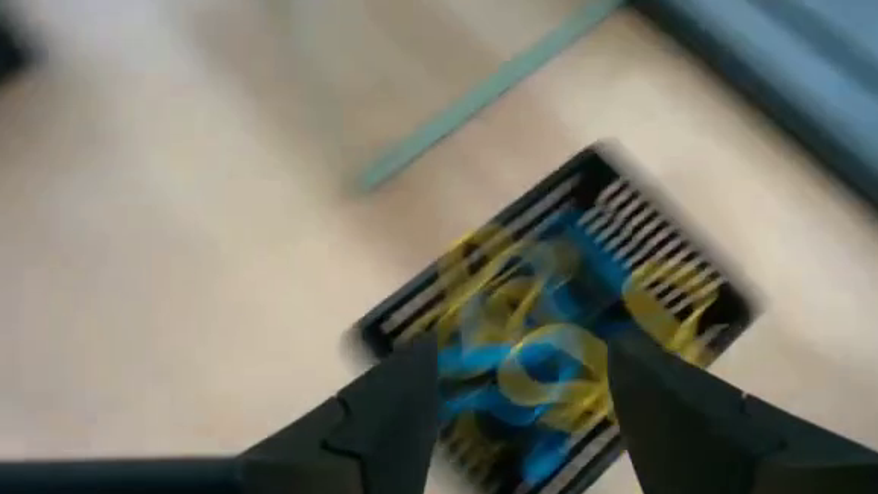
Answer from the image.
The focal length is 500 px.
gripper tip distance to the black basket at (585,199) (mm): 166
